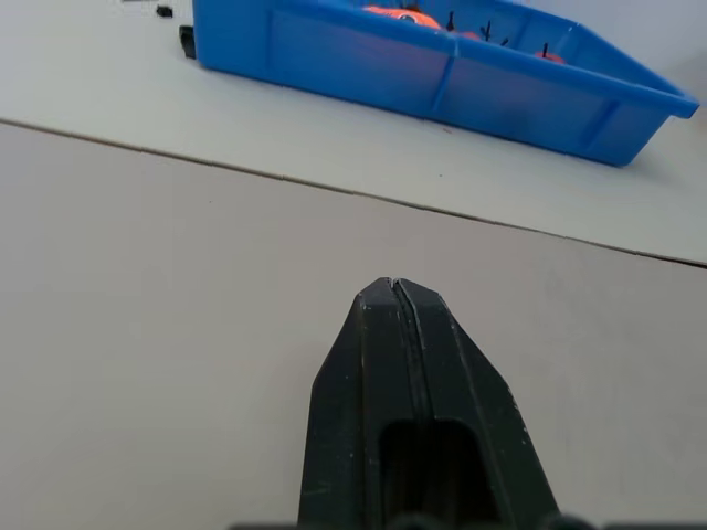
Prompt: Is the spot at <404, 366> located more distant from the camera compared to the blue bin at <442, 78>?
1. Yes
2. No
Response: 2

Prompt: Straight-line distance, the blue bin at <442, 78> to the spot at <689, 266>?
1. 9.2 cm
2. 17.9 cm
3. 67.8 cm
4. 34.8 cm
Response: 2

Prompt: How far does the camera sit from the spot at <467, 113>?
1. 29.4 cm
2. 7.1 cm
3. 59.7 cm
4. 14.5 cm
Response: 1

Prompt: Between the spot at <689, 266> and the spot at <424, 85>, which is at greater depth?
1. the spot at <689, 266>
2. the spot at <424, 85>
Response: 2

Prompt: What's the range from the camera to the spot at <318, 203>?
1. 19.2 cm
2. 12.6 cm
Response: 1

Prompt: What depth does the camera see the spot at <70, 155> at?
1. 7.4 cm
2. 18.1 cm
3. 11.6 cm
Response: 2

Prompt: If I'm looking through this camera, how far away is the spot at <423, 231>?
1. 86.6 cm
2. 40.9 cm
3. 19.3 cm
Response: 3

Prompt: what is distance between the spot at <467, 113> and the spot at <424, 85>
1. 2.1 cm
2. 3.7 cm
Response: 2

